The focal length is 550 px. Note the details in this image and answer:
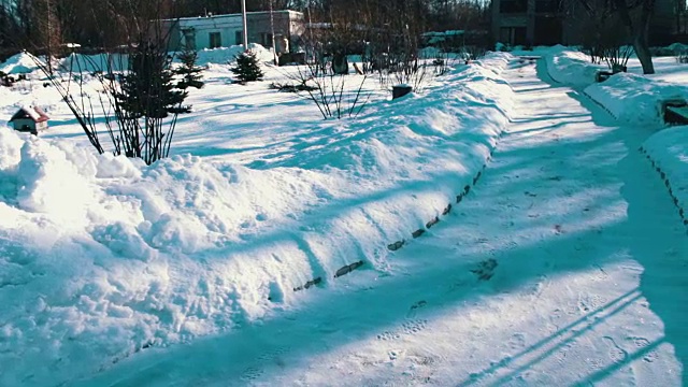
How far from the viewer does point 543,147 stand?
7.99 m

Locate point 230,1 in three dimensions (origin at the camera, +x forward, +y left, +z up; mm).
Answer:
(65562, 13452, 22761)

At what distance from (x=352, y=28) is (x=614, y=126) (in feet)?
35.0

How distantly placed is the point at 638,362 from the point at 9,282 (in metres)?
3.23

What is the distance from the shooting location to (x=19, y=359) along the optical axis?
8.53ft

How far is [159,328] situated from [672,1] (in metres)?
59.2

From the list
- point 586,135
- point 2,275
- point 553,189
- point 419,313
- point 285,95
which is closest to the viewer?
point 2,275

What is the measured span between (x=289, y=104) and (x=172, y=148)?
6131 mm

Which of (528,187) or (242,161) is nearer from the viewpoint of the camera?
(528,187)

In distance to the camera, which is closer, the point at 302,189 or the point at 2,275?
the point at 2,275

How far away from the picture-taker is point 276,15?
4294 cm

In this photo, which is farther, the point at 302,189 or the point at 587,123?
the point at 587,123

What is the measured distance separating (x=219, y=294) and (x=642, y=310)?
8.41 ft

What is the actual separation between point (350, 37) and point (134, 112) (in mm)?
13557

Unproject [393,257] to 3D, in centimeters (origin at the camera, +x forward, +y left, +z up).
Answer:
(425, -38, -49)

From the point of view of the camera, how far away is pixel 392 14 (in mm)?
18328

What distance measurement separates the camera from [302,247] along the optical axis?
155 inches

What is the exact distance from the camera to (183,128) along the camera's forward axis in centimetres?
1066

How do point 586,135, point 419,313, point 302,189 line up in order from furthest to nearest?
point 586,135
point 302,189
point 419,313

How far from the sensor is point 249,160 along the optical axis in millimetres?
7395

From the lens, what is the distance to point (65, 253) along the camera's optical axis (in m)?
3.05

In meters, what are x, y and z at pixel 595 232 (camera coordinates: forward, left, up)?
(4.63, -2.10, -0.33)

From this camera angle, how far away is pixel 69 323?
279 centimetres
